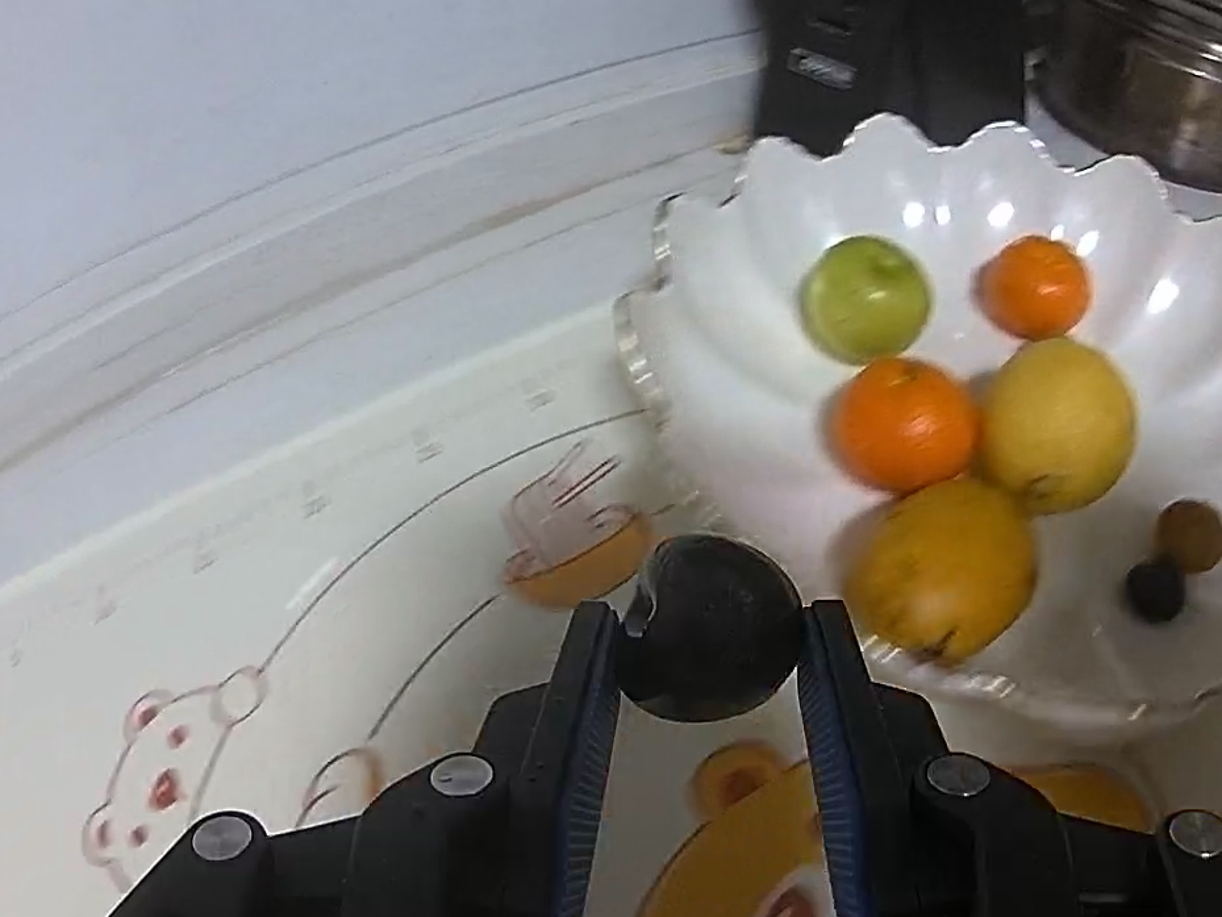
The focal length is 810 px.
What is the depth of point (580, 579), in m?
0.26
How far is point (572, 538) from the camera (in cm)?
27.1
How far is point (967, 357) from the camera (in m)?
0.33
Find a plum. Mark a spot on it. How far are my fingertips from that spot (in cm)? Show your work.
Where the fingertips would meet: pixel (705, 629), depth: about 13.1 cm
Plum: pixel (712, 628), depth: about 11.4 cm
Ahead = object depth - fingertip depth = 11.4 - 13.1 = -1.7 cm
Right of the fingertips: about 0.1 cm
Down from the fingertips: about -0.5 cm
Distance = sqrt(ahead^2 + right^2 + down^2) = sqrt((-1.7)^2 + 0.1^2 + (-0.5)^2) = 1.8 cm
